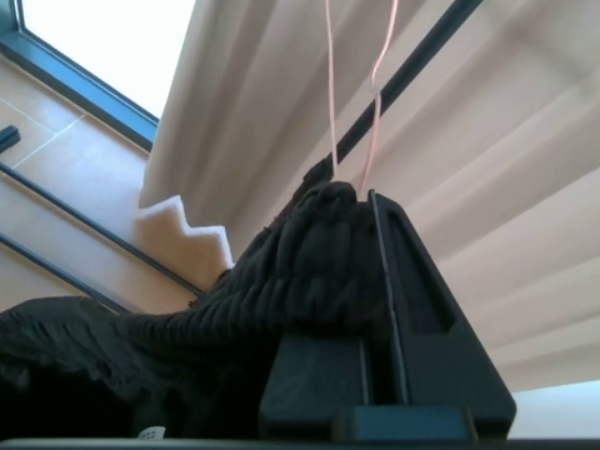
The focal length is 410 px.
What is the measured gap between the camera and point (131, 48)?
1212 millimetres

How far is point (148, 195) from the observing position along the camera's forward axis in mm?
1253

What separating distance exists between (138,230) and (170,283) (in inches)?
7.41

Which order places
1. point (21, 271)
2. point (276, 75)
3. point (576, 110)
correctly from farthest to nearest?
1. point (21, 271)
2. point (276, 75)
3. point (576, 110)

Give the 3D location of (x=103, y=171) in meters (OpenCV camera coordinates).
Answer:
(-0.601, -0.163, 1.282)

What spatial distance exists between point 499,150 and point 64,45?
1.345 m

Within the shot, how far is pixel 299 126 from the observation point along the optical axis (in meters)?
0.873

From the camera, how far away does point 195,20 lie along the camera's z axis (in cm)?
80.4

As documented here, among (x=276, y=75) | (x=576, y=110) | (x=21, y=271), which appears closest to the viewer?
(x=576, y=110)

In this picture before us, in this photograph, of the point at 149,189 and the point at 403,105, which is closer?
the point at 403,105

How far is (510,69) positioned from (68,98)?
4.269ft

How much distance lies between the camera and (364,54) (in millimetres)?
709

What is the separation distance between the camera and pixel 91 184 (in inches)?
49.25

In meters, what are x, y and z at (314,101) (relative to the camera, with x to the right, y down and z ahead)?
(0.031, -0.247, 0.811)

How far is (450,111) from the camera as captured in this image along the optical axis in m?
0.685

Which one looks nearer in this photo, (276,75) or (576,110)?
(576,110)

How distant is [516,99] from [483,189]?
0.195 meters

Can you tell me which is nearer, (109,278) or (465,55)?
(465,55)

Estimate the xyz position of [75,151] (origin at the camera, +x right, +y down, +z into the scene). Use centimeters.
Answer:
(-67.9, -22.3, 127.3)

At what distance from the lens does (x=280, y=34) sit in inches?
29.85

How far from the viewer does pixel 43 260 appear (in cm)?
110.3

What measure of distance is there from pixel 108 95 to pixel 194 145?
47.9 centimetres

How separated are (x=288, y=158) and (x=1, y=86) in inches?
37.63
